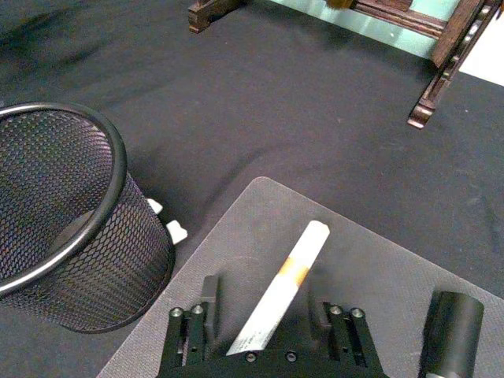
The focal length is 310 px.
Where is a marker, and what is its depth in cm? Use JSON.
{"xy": [285, 279], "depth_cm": 17.4}
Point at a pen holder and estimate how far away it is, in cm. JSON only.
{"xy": [63, 220], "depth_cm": 19.4}
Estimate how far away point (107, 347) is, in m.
0.171
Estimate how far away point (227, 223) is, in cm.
20.9
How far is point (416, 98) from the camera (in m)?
0.279
